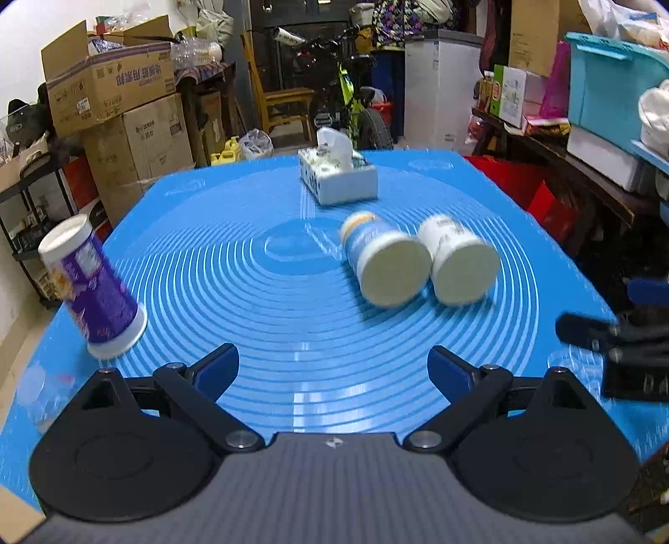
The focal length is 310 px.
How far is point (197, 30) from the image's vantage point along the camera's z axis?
4.327 feet

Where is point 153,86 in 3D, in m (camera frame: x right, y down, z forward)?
(-0.667, -0.685, 0.850)

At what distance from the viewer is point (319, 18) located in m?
2.26

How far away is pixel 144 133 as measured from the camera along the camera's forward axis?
0.85 metres

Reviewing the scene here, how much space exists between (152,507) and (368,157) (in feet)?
2.10

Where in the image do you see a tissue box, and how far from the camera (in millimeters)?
(338,178), 420 millimeters

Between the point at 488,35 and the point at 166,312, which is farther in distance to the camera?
the point at 488,35

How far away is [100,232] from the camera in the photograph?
3.214 feet

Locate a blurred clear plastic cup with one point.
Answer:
(39,393)

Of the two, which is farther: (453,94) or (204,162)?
(204,162)

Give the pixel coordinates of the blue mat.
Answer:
(259,301)

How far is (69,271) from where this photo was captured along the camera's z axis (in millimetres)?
190

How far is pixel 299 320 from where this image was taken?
278 mm

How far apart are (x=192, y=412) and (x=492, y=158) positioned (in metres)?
1.37

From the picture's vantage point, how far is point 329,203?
0.44 m

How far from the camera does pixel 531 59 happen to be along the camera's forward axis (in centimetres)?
72.2

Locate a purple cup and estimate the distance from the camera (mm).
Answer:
(90, 287), 209 mm

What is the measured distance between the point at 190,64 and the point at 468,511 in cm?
153.1

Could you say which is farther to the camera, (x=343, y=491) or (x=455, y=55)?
(x=455, y=55)

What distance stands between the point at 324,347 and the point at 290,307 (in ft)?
0.19

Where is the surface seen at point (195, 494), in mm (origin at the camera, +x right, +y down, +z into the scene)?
(-25, 39, 41)
